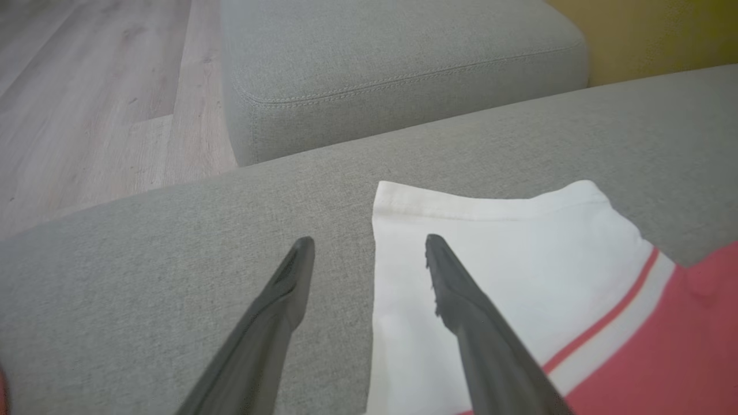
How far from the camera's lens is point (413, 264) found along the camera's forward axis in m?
0.151

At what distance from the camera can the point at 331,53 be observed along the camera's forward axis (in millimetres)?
344

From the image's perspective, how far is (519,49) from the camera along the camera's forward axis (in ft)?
1.222

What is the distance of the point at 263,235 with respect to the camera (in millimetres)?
171

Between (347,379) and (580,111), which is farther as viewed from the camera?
(580,111)

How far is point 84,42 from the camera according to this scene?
1.237 metres

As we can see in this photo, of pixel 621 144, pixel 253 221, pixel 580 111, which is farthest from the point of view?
pixel 580 111

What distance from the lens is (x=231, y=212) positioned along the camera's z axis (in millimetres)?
186

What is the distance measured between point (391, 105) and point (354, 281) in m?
0.270

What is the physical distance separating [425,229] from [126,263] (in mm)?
181

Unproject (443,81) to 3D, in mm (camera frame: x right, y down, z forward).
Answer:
(94, -176, 355)

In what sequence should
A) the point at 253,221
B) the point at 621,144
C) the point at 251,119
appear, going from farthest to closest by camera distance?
the point at 251,119
the point at 621,144
the point at 253,221

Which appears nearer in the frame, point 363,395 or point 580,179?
point 363,395

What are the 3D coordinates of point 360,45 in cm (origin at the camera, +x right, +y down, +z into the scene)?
(-1.0, -21.9, 35.0)

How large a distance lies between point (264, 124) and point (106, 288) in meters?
0.236

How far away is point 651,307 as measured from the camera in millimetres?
125

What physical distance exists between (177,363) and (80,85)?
4.770ft

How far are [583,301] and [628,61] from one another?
1.662 ft

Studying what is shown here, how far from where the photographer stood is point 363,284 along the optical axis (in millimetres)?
147

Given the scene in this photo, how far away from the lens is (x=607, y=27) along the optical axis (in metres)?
0.422

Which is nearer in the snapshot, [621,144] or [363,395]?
[363,395]

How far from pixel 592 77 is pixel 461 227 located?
0.513 m

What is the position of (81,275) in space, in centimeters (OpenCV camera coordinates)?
(-17.6, 3.4, 16.5)
